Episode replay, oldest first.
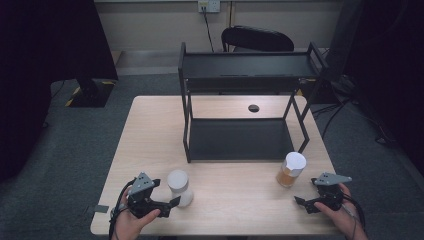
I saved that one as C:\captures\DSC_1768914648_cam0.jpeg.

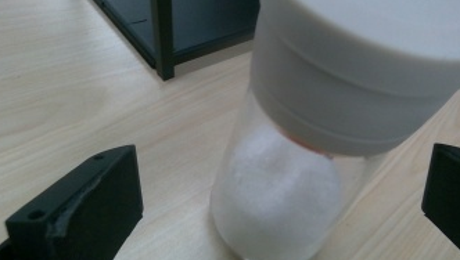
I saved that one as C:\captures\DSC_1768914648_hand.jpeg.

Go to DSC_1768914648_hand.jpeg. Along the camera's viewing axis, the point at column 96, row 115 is 213 millimeters out.
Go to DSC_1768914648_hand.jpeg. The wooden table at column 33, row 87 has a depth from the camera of 224 millimeters.
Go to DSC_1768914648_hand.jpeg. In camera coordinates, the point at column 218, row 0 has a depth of 315 millimeters.
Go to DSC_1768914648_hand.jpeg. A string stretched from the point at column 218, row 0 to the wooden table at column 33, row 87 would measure 188 millimeters.
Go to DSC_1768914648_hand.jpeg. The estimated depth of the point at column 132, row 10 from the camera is 284 millimeters.
